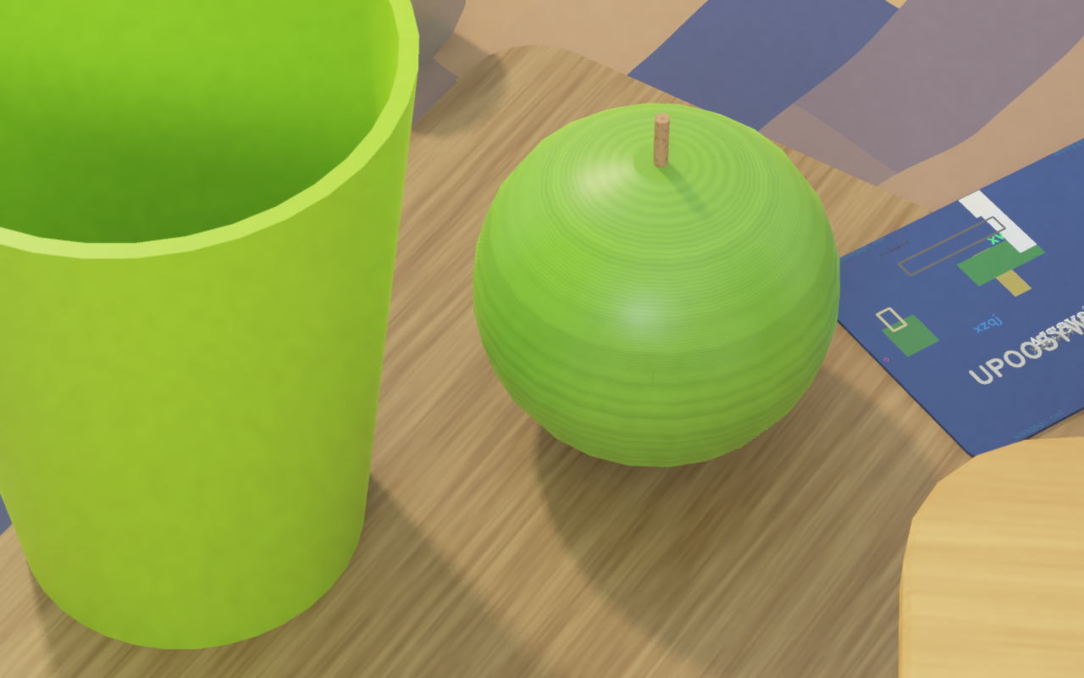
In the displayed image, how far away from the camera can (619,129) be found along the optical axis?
0.531 metres

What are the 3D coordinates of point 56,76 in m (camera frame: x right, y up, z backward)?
(-0.080, 0.043, -0.513)

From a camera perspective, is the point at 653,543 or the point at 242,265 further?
the point at 653,543

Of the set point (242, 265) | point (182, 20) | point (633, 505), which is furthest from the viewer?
point (633, 505)

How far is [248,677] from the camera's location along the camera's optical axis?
524mm

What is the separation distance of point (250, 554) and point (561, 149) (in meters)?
0.087

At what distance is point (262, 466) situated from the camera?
0.491 metres

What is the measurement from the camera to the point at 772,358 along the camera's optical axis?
52.2cm

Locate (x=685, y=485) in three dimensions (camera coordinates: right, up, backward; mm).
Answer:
(25, -26, -552)

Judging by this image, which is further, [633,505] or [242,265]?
[633,505]

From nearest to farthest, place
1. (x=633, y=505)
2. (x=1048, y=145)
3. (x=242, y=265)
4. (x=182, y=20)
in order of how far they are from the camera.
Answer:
(x=242, y=265), (x=182, y=20), (x=633, y=505), (x=1048, y=145)

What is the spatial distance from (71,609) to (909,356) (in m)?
0.158

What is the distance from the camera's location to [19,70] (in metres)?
0.508

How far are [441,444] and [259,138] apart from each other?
0.069m

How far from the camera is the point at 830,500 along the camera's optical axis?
0.550 metres

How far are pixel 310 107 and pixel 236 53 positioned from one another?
1.5 centimetres

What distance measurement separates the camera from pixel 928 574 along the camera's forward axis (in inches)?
15.74

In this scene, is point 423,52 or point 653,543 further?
point 423,52

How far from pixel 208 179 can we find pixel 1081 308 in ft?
0.541

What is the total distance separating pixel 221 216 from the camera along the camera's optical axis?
53.8 centimetres

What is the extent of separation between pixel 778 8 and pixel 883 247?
2.82 inches

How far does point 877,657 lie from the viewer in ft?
1.728

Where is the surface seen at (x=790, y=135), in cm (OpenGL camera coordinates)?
(4.9, 4.0, -61.4)
